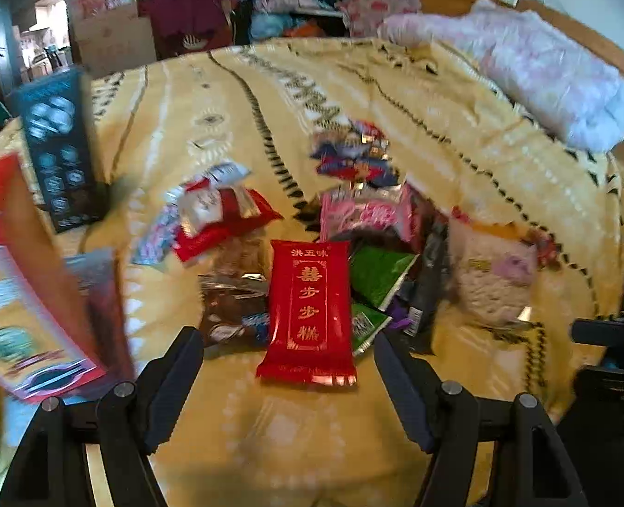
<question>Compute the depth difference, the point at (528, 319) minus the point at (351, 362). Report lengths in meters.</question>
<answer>0.042 m</answer>
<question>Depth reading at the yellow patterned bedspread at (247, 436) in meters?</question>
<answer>0.147 m</answer>
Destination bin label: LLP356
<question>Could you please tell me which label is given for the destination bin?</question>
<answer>The destination bin label is LLP356.</answer>
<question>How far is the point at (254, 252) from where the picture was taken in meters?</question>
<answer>0.241 m</answer>
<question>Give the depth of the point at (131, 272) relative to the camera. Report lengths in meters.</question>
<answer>0.220 m</answer>
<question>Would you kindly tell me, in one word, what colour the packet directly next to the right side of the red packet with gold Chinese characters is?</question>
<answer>Green</answer>
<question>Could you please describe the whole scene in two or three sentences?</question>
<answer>An assortment of colourful packaged items, including a bright red packet with gold Chinese characters, lies on a patterned yellow cloth. A dark box and other packaging stand to the left, and a bundled pale floral fabric rests at the upper right. Two black gripper fingers reach in from the bottom of the view.</answer>
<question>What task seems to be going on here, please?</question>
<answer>The gripper seems to be getting ready to pick up one of the packets from the cloth.</answer>
